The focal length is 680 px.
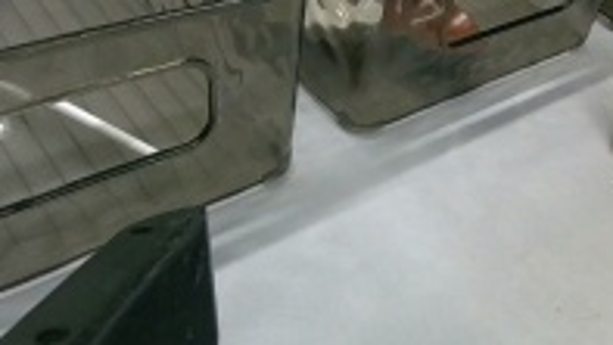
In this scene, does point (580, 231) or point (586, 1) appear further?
point (586, 1)

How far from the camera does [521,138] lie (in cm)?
27.3

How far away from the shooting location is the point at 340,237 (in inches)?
8.98

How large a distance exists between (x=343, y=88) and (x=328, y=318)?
0.093m

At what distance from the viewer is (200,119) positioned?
26.1cm

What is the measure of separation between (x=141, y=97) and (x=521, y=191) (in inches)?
5.83

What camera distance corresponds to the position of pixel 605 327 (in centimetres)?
20.7

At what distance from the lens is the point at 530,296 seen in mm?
215

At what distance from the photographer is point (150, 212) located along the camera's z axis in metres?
0.218

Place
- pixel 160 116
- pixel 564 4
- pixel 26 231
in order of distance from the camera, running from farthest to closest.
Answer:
pixel 564 4, pixel 160 116, pixel 26 231

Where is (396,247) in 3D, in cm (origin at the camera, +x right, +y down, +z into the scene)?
(3.1, 2.5, 22.7)

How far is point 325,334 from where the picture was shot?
0.201 m

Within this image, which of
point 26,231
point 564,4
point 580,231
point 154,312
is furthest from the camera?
point 564,4

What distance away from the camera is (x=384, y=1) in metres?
0.222

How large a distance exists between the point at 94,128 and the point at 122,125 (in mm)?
13

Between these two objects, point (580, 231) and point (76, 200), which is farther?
point (580, 231)

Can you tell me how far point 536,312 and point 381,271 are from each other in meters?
0.053

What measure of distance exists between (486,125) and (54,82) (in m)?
0.171

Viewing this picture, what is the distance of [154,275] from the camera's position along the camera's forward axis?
82mm

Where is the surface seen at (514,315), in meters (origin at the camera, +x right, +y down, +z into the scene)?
(0.067, 0.046, 0.209)

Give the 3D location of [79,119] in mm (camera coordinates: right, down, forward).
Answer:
(-77, -18, 249)

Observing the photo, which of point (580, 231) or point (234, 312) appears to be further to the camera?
point (580, 231)

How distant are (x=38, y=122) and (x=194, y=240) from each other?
0.178 metres
